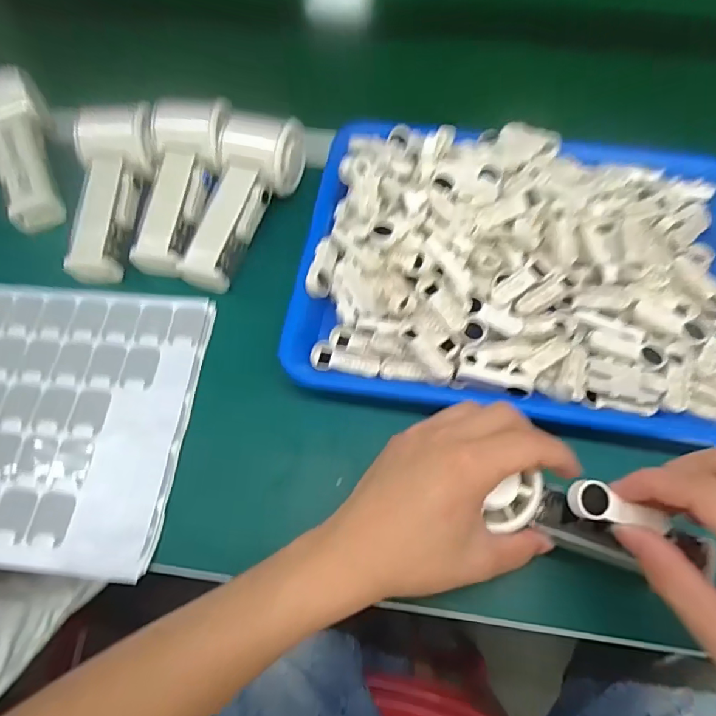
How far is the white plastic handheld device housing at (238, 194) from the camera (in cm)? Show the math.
Edge pixels: (273, 118), (217, 292)
True span ~ 15.1 cm
Span in the image = sqrt((273 - 217)**2 + (292 - 118)**2) = 183 px
Focal length ~ 490 px
Distance from the camera = focal length * true span / span in the image = 490 * 15.1 / 183 = 40.4 cm
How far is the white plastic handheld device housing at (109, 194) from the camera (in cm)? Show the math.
Edge pixels: (117, 106), (104, 285)
True span ~ 14.7 cm
Span in the image = sqrt((117 - 104)**2 + (285 - 106)**2) = 179 px
Distance from the camera = focal length * true span / span in the image = 490 * 14.7 / 179 = 40.2 cm
